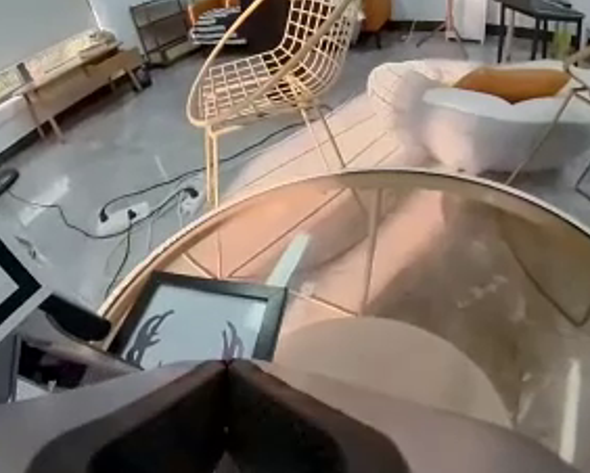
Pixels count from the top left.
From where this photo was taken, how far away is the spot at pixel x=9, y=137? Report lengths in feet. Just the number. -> 5.8
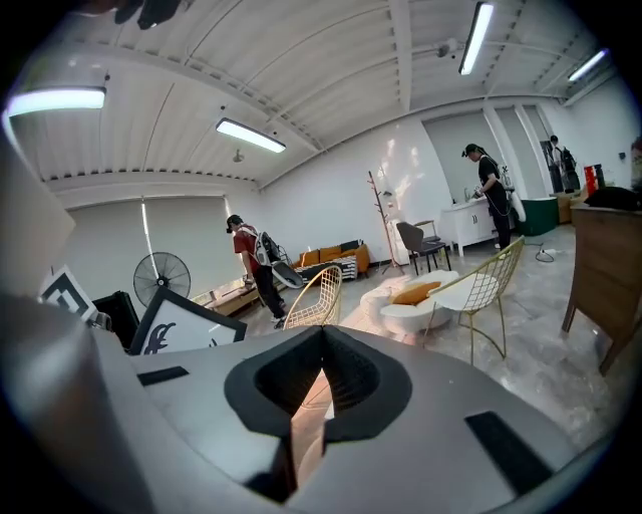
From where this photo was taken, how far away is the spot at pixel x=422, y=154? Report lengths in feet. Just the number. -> 7.2
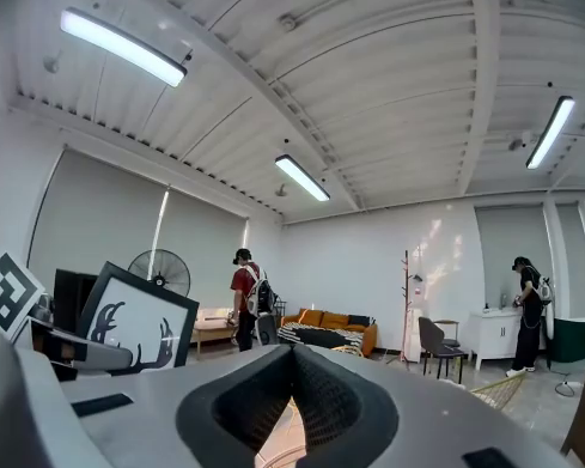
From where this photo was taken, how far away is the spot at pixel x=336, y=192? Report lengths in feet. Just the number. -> 11.1
